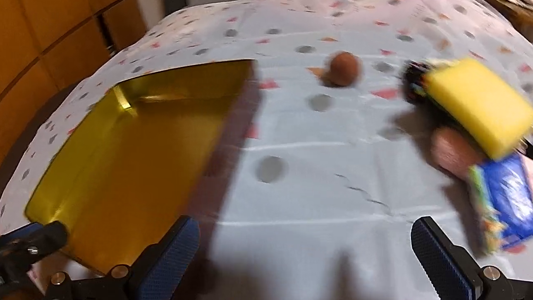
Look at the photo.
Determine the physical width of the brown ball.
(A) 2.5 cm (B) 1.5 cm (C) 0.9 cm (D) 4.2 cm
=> D
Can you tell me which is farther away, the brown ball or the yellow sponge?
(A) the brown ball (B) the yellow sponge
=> A
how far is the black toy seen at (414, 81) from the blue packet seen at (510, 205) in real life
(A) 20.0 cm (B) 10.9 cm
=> A
